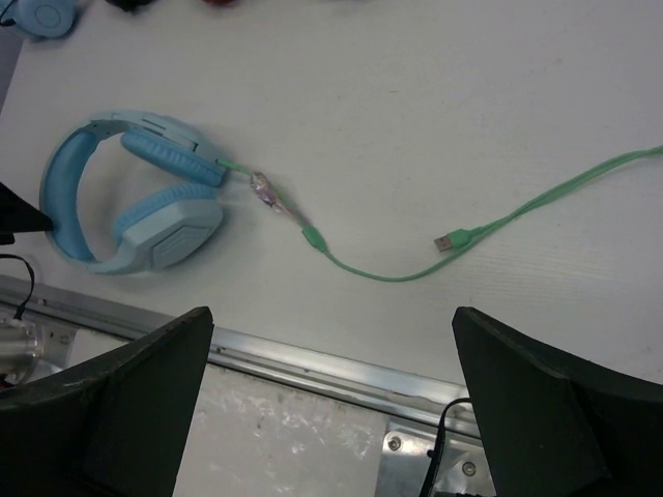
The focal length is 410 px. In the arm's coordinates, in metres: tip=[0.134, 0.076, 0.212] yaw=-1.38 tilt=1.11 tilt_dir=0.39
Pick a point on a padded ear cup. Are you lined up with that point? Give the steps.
Padded ear cup: pixel (155, 149)
Spot straight below the gripper: (434, 333)
Error right in the picture ≈ -0.250 m
Error up in the picture ≈ 0.185 m
Picture right, in the arm's axes = (cos(yaw), sin(yaw)) = (cos(-1.38), sin(-1.38)) = (0.190, -0.982)
Picture up, in the arm's axes = (-sin(yaw), cos(yaw)) = (0.982, 0.190)
Move = error right × picture right + error up × picture up = -0.250 × (0.190, -0.982) + 0.185 × (0.982, 0.190) = (0.134, 0.281) m
Target = tip + move = (0.134, 0.076) + (0.134, 0.281) = (0.268, 0.357) m
Length of the move = √(0.134² + 0.281²) = 0.311 m
Lined up (within 0.02 m)? 0.311 ≥ 0.02, so no
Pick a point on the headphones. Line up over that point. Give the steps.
Headphones: pixel (167, 225)
Spot straight below the gripper: (434, 333)
Error right in the picture ≈ -0.229 m
Error up in the picture ≈ 0.103 m
Picture right, in the arm's axes = (cos(yaw), sin(yaw)) = (cos(-1.38), sin(-1.38)) = (0.190, -0.982)
Picture up, in the arm's axes = (-sin(yaw), cos(yaw)) = (0.982, 0.190)
Move = error right × picture right + error up × picture up = -0.229 × (0.190, -0.982) + 0.103 × (0.982, 0.190) = (0.058, 0.244) m
Target = tip + move = (0.134, 0.076) + (0.058, 0.244) = (0.192, 0.320) m
Length of the move = √(0.058² + 0.244²) = 0.251 m
Lined up already (within 0.02 m)? 0.251 ≥ 0.02, so no
